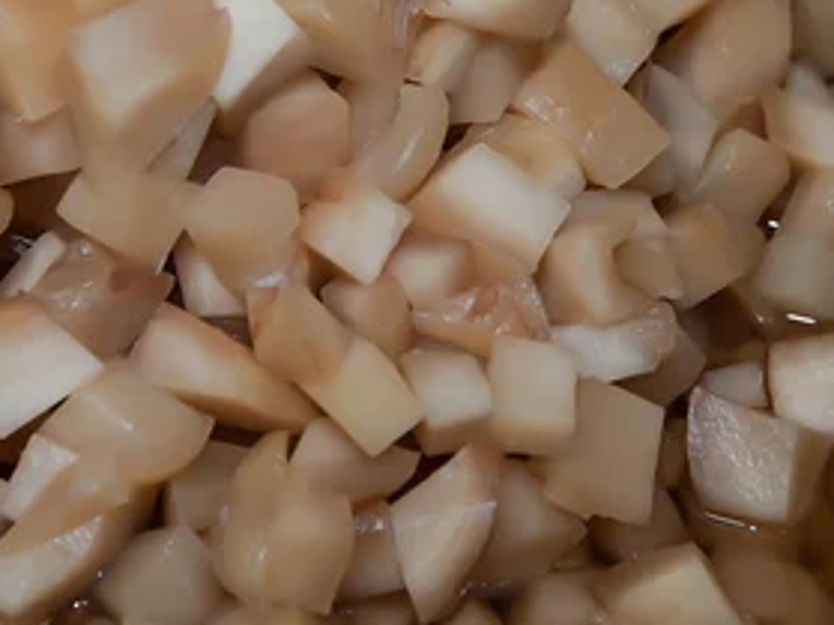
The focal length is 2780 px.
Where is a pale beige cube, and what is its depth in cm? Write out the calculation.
Location: (446, 527)
Edge pixels: (417, 617), (476, 447)
Apparent size = √((476 - 417)² + (617 - 447)²) = 180 px
Actual size ≈ 1.6 cm
Depth = focal length · actual size / apparent size = 2780 · 1.6 / 180 = 24.7 cm
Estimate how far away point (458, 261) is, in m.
0.26
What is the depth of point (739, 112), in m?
0.28
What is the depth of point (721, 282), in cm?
26.4
